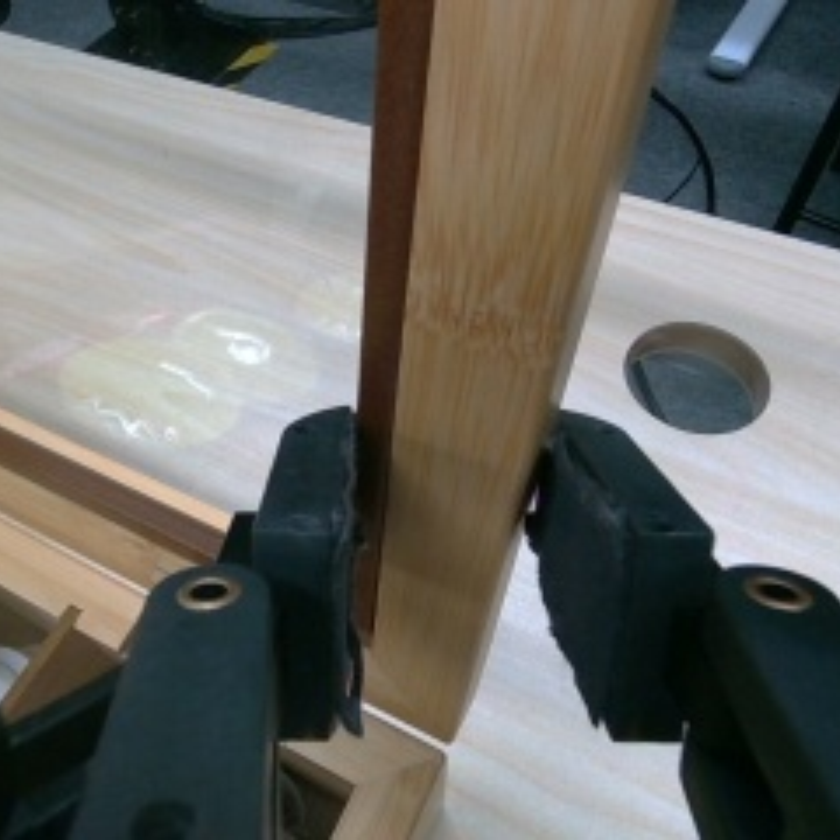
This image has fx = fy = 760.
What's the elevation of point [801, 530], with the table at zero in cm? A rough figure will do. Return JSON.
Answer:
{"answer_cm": 0}
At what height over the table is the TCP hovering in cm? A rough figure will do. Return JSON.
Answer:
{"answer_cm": 12}
